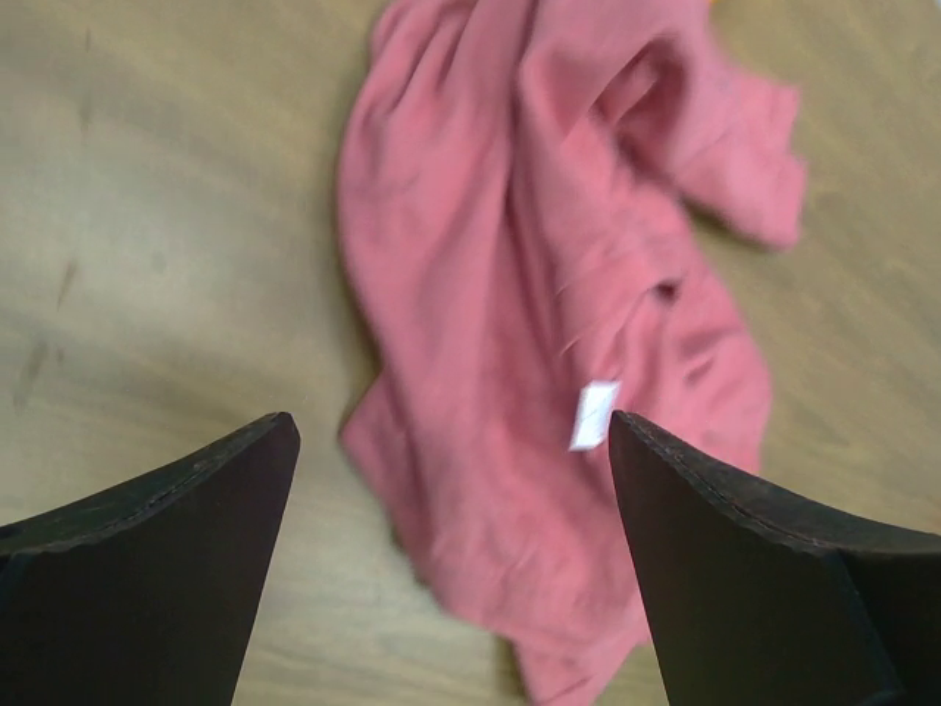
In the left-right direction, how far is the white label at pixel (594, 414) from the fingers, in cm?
5.3 to the right

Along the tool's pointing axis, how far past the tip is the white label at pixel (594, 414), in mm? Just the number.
44

